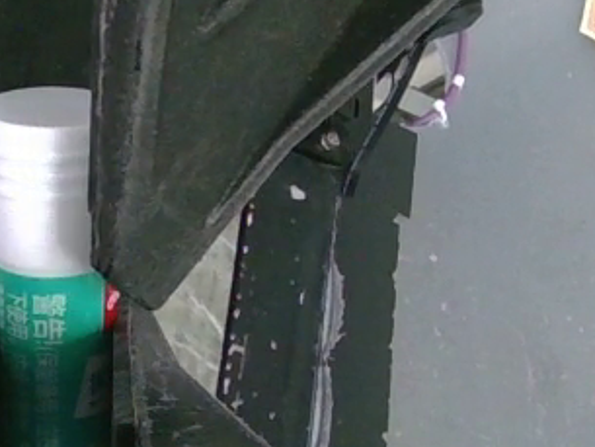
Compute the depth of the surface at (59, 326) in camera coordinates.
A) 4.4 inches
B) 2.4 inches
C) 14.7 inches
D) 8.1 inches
A

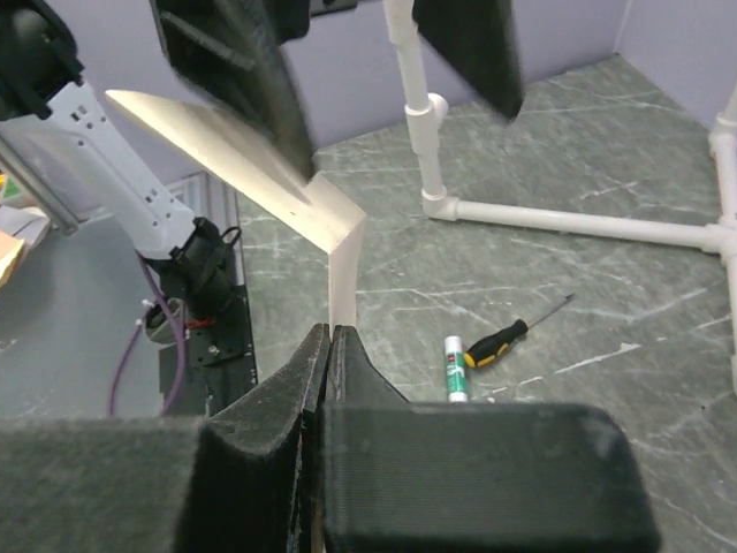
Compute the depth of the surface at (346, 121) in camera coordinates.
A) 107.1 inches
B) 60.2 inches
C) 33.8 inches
C

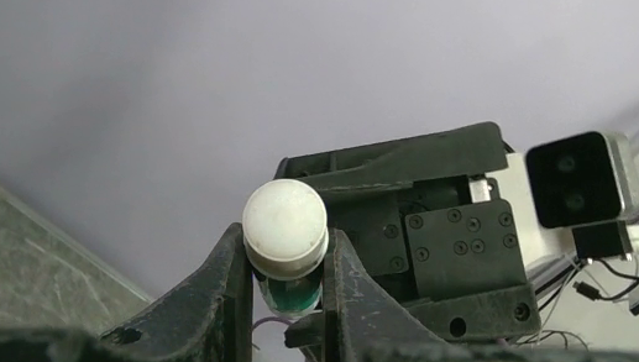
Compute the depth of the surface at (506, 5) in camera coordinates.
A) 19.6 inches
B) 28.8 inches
B

